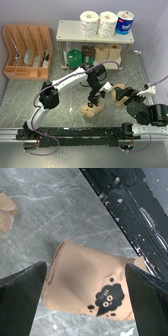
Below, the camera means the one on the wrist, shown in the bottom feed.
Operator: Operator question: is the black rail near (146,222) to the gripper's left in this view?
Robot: no
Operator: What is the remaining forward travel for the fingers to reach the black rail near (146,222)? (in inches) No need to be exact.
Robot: 7 inches
